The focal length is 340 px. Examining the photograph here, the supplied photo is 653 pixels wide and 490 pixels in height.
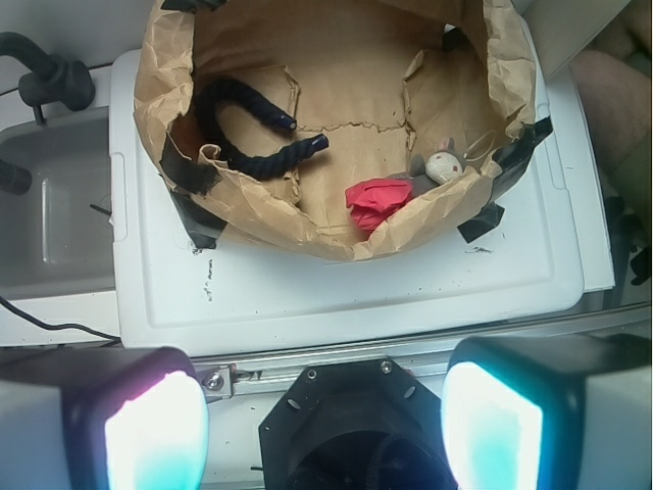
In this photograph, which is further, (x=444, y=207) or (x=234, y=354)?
(x=234, y=354)

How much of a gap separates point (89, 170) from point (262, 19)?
0.245 meters

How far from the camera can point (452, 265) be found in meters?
0.284

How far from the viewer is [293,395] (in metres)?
0.263

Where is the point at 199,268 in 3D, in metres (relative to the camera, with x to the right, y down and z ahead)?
(-0.097, 0.017, 0.293)

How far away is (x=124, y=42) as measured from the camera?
0.994 feet

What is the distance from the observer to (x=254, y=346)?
28.4cm

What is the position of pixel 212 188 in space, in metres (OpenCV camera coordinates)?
(-0.051, -0.033, 0.177)

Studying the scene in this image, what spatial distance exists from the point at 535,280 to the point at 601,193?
4.27 inches

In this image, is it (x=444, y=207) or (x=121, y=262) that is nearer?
(x=444, y=207)

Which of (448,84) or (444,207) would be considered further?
(448,84)

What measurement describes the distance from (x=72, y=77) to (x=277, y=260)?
0.852 feet

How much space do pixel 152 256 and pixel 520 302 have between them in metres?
0.322

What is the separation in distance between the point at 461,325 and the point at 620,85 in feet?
1.415

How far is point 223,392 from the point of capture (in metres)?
0.272

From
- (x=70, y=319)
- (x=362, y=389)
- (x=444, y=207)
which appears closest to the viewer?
(x=444, y=207)

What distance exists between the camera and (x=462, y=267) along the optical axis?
284 millimetres

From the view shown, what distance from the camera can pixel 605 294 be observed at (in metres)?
0.286

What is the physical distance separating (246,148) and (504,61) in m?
0.206

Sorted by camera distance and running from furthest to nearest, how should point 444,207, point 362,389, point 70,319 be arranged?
point 70,319 > point 362,389 > point 444,207

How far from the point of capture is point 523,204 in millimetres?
286

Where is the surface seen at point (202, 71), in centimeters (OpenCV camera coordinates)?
(-9.6, -15.9, 29.2)

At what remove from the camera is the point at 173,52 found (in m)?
0.195
